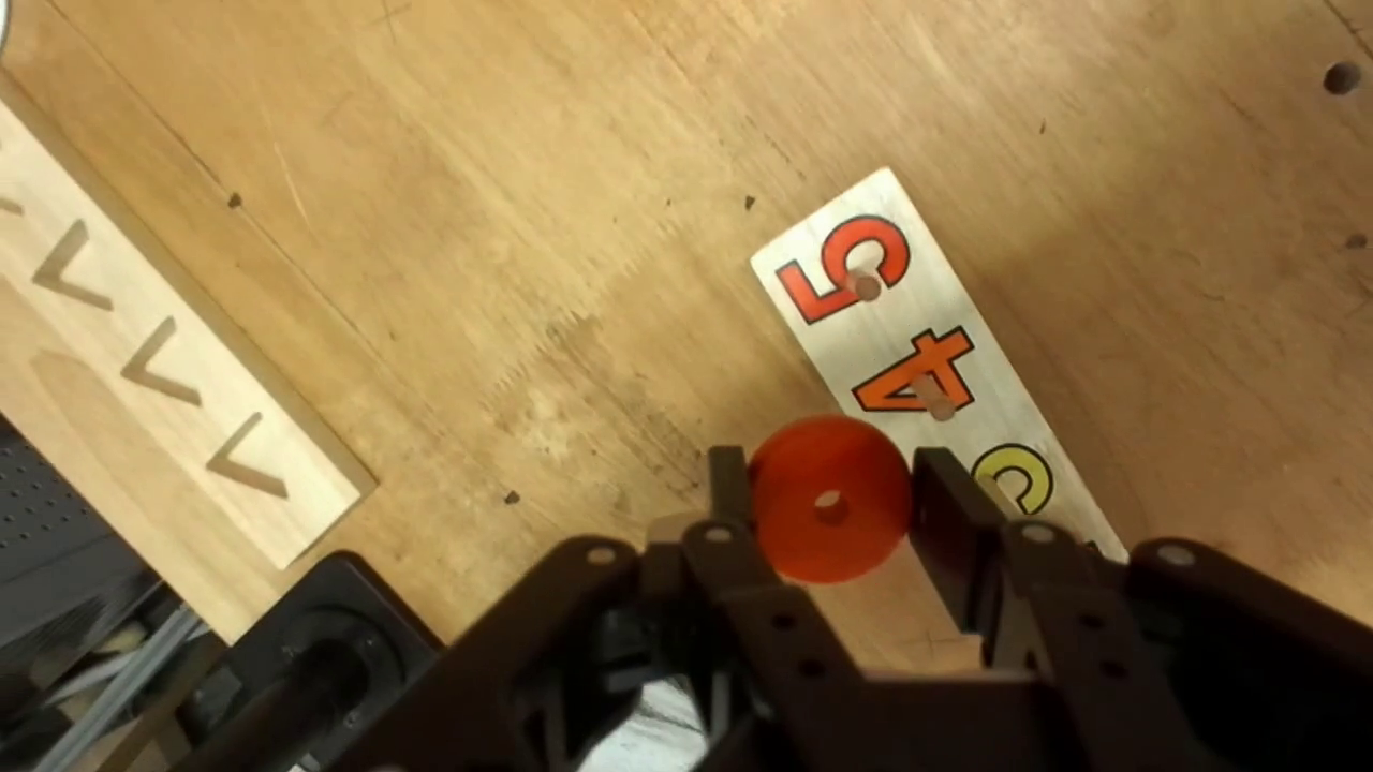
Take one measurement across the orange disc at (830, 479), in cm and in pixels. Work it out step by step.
Real size ~ 3.5 cm
Endpoints: (823, 416), (841, 580)
Size in pixels = sqrt((841 - 823)**2 + (580 - 416)**2) = 165 px
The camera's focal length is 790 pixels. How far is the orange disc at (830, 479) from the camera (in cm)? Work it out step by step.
Distance = focal length * real size / size in pixels = 790 * 3.5 / 165 = 16.8 cm
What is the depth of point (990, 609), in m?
0.129
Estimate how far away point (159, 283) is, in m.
0.295
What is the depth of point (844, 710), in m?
0.080
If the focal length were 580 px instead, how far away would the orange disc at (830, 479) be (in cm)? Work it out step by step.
Distance = focal length * real size / size in pixels = 580 * 3.5 / 165 = 12.3 cm
